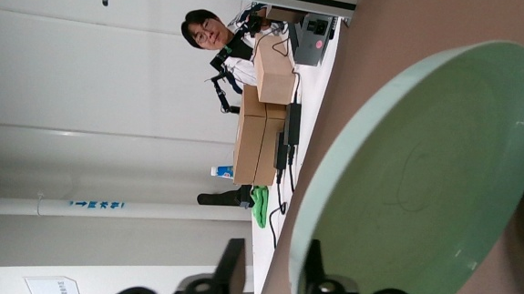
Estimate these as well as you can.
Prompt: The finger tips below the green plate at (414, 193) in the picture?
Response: Yes.

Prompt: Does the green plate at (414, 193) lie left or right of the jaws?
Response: It's right for the green plate at (414, 193).

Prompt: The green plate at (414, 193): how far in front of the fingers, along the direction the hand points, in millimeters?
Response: Looks like 33 mm.

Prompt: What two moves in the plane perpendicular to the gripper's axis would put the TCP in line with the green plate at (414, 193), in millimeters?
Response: It's 77 mm right and 22 mm up.

